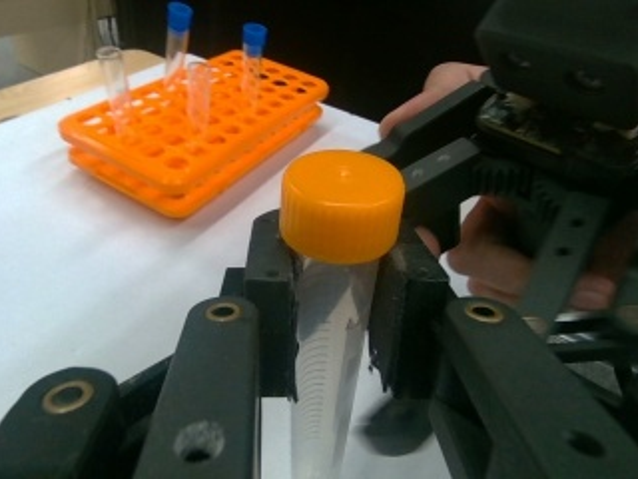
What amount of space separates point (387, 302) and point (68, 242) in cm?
28.0

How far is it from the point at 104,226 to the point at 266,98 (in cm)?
18.8

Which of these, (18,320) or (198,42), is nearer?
(18,320)

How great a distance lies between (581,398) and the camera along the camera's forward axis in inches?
2.25

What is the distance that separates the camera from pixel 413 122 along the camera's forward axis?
160 mm

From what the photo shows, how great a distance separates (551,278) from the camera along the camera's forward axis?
0.118 meters

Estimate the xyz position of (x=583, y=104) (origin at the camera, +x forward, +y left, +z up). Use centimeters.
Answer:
(11.8, -6.8, 3.5)

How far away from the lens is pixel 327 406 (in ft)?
0.336

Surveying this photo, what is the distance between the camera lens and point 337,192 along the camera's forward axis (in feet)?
0.264

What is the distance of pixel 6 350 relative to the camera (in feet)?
0.739

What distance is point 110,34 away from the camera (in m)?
1.625

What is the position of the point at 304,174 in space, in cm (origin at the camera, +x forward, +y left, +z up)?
(8.4, 0.3, 1.3)

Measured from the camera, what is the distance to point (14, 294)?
252 millimetres

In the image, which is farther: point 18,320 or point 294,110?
point 294,110

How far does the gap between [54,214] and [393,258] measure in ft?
1.012

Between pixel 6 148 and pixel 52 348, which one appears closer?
pixel 52 348

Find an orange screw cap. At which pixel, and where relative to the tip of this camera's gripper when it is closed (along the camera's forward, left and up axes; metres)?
[341, 204], offset (-0.034, -0.004, 0.008)

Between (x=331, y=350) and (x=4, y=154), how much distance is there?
0.387 meters
